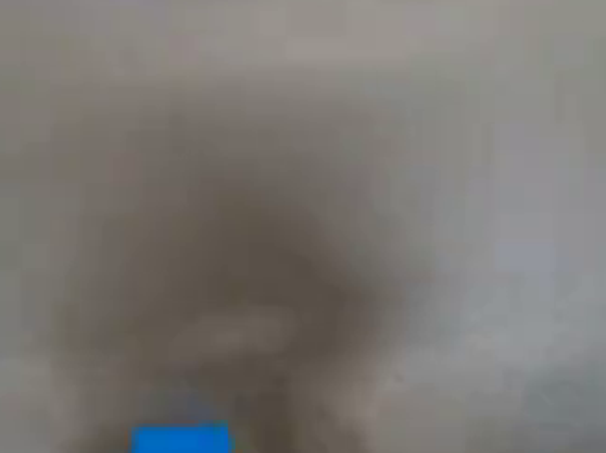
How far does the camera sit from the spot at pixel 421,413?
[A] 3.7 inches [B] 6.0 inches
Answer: [B] 6.0 inches
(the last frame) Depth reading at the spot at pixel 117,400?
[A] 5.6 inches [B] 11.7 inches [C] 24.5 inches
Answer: [A] 5.6 inches
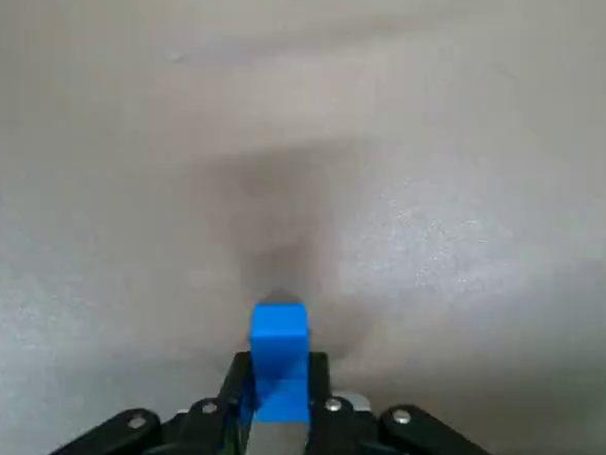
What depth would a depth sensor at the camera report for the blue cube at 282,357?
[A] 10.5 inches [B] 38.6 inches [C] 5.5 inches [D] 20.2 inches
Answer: [C] 5.5 inches
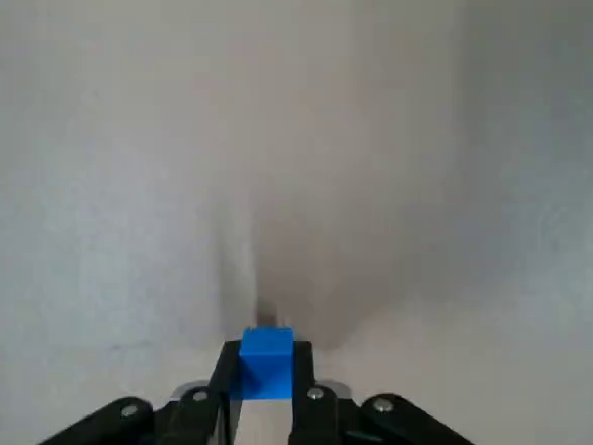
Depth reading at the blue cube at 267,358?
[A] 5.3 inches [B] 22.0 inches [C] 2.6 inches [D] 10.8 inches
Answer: [A] 5.3 inches
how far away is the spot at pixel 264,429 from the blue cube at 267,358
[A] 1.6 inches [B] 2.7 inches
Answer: [B] 2.7 inches
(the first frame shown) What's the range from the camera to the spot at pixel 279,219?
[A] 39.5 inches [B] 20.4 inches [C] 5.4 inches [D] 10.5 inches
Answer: [C] 5.4 inches
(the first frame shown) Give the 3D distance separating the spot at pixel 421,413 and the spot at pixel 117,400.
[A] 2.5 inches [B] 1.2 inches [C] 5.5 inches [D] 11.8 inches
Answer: [A] 2.5 inches
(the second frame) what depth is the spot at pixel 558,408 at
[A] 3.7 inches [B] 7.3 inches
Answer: [B] 7.3 inches
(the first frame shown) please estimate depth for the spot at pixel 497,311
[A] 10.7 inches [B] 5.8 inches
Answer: [B] 5.8 inches
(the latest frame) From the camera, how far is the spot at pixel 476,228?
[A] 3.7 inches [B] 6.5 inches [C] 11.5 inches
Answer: [B] 6.5 inches
